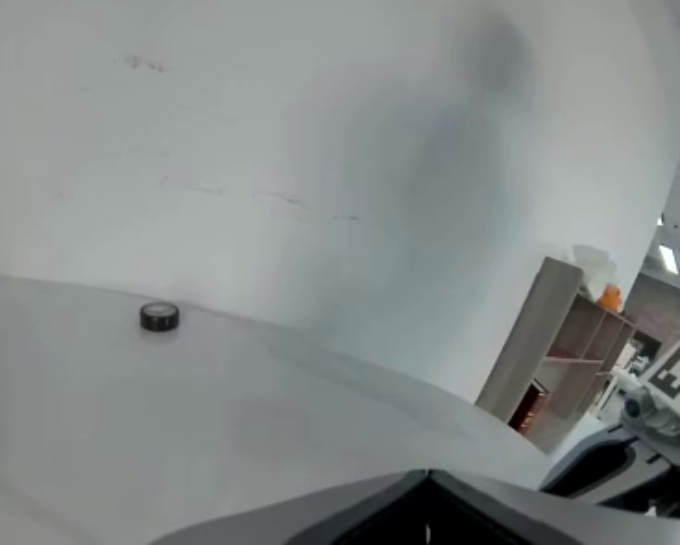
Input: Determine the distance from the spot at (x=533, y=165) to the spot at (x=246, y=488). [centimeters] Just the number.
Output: 79
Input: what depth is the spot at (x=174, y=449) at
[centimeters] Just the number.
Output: 18
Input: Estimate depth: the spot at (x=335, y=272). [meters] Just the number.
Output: 0.52
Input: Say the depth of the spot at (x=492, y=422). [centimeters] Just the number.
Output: 30
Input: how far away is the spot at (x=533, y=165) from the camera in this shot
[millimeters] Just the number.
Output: 572
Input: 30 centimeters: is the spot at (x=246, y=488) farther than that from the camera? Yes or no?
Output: no
